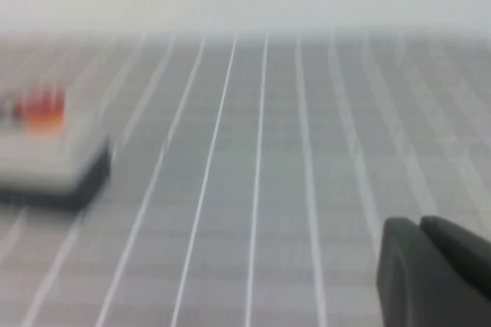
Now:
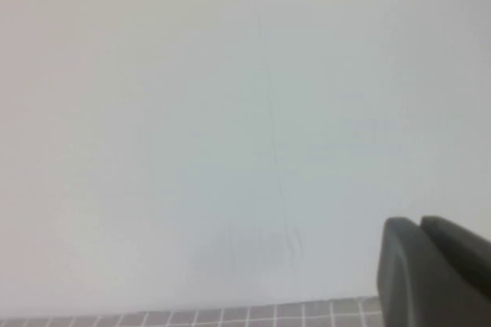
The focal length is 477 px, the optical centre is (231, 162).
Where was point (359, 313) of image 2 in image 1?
[295, 53]
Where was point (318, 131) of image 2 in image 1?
out of view
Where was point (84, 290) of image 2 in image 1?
out of view
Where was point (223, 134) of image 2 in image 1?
out of view
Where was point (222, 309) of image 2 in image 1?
[143, 44]
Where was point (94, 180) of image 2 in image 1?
out of view
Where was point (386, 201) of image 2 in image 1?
out of view
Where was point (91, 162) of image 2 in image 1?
out of view
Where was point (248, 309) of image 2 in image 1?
[173, 45]
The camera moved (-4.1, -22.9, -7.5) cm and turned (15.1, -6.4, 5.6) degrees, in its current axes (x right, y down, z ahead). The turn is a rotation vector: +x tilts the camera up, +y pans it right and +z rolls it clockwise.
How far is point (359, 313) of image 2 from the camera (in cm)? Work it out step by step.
In image 1: (295, 53)
Lens distortion: small
Corrected for the turn = (295, 53) rotated by (-15.1, 6.4, -5.6) degrees = (343, 171)
Disparity in y = 171 - 313 = -142 px
Pixels from centre = 171 - 162 = 9 px
Depth = (focal length × move down - pixels from centre × move ahead) / disparity = (477 × (-22.9) - 9 × (-7.5)) / (-142) = (-10923.3 - (-67.5)) / (-142) = -10855.8 / (-142) = 76.4 cm
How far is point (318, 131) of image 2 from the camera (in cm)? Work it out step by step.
In image 1: out of view, so can't triangulate
Depth ≈ 69.8 cm
